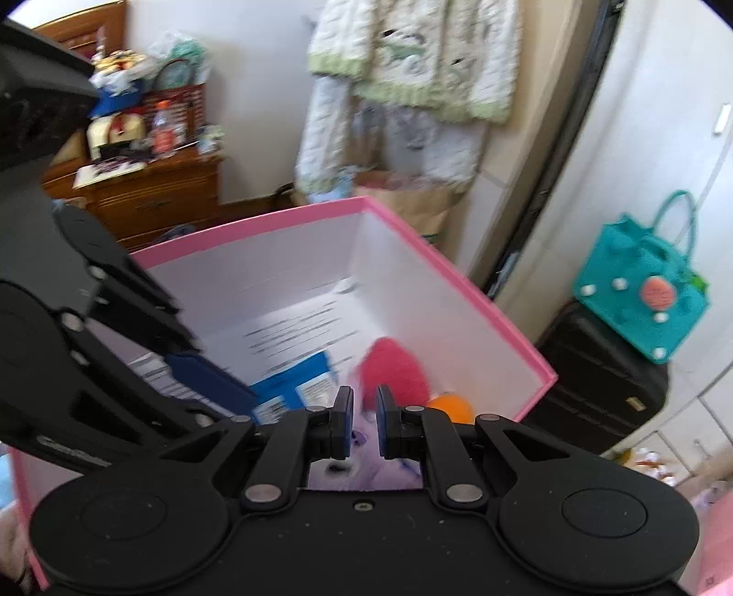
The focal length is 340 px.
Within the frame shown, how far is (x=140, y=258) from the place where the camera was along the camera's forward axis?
0.607 feet

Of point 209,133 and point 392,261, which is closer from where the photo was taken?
point 392,261

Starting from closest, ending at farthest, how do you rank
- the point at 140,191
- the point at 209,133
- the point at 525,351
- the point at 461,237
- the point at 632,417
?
the point at 525,351
the point at 632,417
the point at 140,191
the point at 209,133
the point at 461,237

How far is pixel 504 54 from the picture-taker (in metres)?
0.650

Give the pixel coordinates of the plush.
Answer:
[362,468]

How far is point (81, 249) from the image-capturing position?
0.361 ft

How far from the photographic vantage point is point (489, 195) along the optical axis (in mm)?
1046

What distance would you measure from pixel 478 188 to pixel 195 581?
121.9 centimetres

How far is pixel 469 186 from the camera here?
1.089m

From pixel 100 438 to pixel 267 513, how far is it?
2.16 inches

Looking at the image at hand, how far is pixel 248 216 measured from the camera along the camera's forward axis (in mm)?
1433

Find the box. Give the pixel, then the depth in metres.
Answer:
(257, 220), 0.226 metres

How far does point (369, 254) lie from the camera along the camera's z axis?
300 millimetres

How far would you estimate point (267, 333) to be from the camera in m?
0.297

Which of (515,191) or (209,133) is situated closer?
(209,133)

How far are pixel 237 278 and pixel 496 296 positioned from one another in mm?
973

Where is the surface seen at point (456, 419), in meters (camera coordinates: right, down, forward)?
(0.070, 0.074, 0.238)

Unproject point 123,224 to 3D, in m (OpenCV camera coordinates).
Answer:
(-0.725, -0.287, 0.826)

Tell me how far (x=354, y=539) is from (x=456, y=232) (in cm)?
127.9
